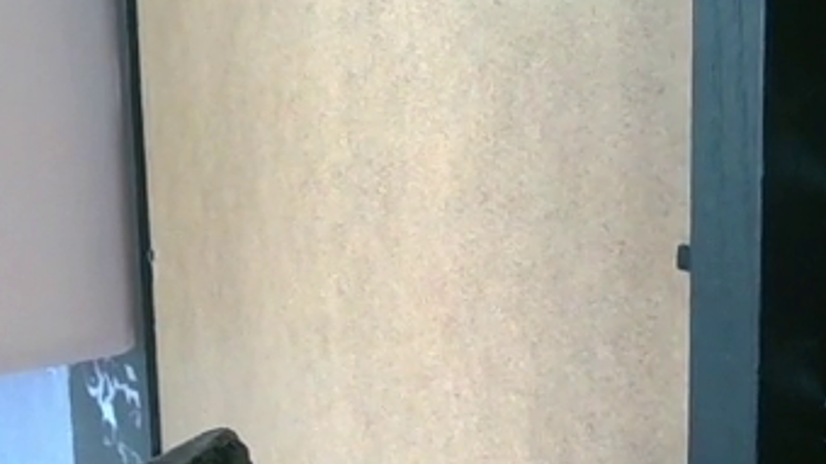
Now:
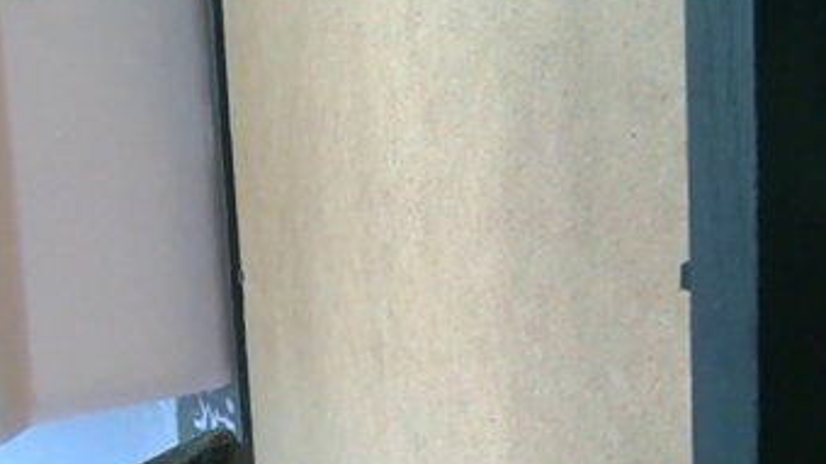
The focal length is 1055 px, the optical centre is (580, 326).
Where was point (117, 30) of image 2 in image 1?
out of view
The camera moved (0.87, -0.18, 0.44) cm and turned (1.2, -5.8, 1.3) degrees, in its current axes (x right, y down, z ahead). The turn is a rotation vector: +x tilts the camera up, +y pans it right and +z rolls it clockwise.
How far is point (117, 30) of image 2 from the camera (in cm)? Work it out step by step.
Match in image 1: out of view, so can't triangulate
Depth ≈ 41.1 cm
